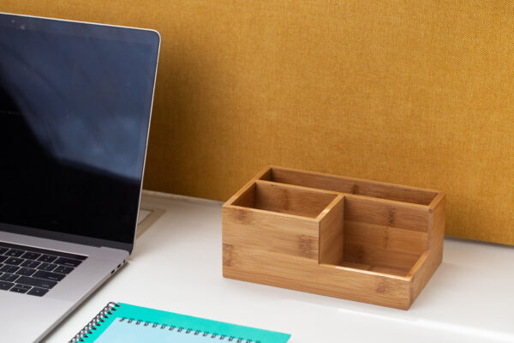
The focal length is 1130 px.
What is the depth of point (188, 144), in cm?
140.6
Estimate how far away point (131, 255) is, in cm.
128.4
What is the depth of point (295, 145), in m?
1.36
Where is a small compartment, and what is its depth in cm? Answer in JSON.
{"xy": [349, 185], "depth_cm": 129.1}
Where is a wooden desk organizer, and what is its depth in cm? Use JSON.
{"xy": [334, 235], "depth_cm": 123.0}
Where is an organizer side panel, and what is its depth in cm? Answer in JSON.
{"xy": [313, 277], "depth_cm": 119.4}
